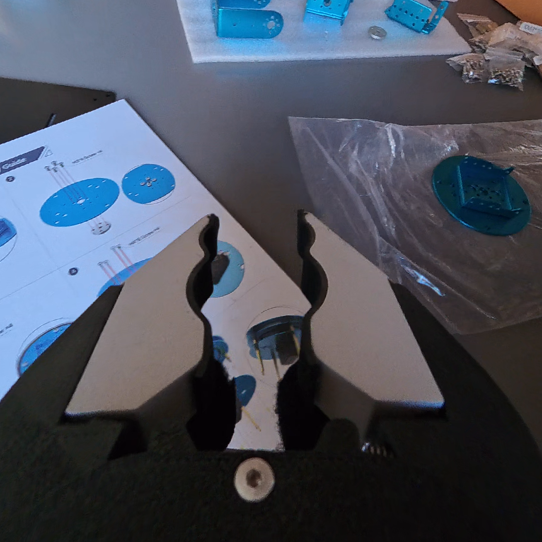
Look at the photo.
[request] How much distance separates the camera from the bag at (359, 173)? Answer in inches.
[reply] ~9.9 in.
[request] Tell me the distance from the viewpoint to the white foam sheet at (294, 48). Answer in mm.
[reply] ~319 mm.
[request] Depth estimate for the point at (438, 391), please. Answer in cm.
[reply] ~6.9 cm.
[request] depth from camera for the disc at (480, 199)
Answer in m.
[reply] ~0.267 m.
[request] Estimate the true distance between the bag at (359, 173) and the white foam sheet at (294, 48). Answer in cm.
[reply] ~17.0 cm.
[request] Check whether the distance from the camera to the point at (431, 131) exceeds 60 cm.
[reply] No.
